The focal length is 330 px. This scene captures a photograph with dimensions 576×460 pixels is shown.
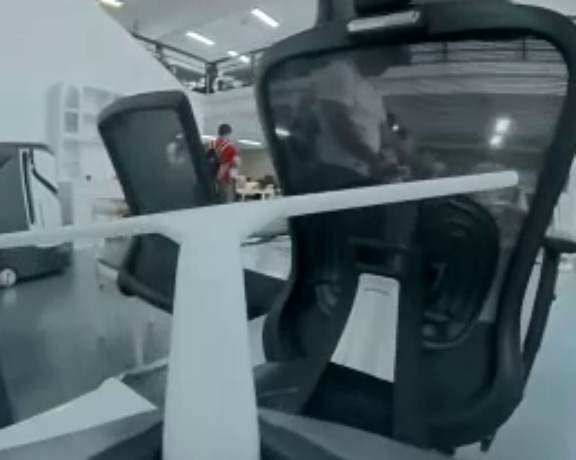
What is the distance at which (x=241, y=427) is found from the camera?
0.241ft

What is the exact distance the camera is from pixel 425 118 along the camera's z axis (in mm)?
476

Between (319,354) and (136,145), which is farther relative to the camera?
(136,145)

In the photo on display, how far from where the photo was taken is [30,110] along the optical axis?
2737mm

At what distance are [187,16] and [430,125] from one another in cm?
715.5

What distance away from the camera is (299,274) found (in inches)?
26.54

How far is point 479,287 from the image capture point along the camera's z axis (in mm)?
514

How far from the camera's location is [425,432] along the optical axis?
0.477 metres

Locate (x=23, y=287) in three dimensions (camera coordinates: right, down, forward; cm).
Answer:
(-190.2, 42.0, 194.1)

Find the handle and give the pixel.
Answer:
(214,334)

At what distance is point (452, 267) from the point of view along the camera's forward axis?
1.723 feet

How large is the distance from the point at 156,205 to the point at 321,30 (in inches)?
26.30

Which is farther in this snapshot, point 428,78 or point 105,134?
point 105,134

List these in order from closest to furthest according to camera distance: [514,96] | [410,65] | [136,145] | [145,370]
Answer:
1. [514,96]
2. [410,65]
3. [136,145]
4. [145,370]

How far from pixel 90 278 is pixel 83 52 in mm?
2853

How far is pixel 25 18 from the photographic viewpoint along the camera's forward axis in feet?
8.193

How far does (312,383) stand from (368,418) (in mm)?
111

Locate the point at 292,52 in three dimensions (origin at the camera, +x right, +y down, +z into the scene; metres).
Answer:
(0.015, -0.293, 0.526)
